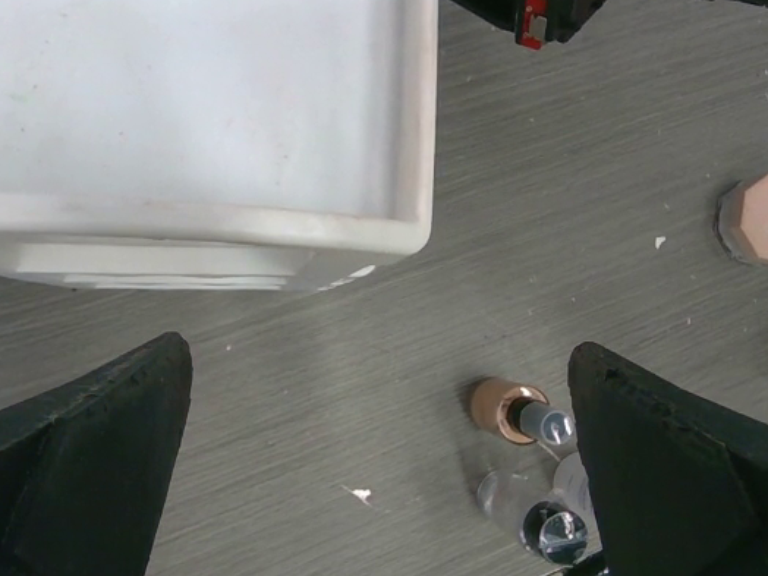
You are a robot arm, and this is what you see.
**Question:** Which side should I shove the tan bottle near (506, 408) from, right or left, so it slides out of the frame across the closer side edge?
**Answer:** left

**Question:** If you covered the half of the photo that does show the tan bottle near (506, 408), which half would stay visible, left or right?
**Answer:** left

